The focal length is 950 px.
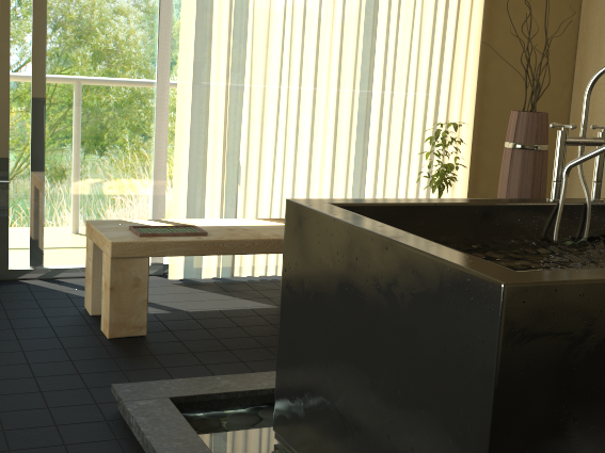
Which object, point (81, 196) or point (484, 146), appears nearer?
point (81, 196)

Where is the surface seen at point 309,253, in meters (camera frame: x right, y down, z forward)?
(0.02, 0.07, 2.57)

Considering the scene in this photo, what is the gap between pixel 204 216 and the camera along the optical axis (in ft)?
15.9

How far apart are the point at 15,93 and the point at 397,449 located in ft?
10.3

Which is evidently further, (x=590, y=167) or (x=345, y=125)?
(x=590, y=167)

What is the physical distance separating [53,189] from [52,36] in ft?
2.45

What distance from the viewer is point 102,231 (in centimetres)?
395

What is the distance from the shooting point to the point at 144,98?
4.83 meters

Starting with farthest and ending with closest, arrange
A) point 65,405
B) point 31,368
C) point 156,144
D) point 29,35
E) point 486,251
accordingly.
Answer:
1. point 156,144
2. point 29,35
3. point 31,368
4. point 65,405
5. point 486,251

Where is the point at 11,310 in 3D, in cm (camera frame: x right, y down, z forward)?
(-128, 37, 414)

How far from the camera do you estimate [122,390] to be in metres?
3.00

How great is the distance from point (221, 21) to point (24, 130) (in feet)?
3.63

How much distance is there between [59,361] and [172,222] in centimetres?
99

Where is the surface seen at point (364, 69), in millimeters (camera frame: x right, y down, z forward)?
(331, -841, 5072)

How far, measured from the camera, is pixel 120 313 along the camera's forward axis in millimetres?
3812

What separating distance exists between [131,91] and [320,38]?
1010 mm

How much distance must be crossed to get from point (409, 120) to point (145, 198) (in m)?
1.51

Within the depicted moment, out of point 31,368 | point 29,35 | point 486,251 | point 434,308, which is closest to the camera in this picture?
point 434,308

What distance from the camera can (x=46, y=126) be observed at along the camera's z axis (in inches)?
183

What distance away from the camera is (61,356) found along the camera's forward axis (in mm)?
3556

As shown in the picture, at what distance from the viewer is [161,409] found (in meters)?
2.86

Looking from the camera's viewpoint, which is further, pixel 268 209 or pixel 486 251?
pixel 268 209

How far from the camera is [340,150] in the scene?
16.6 feet
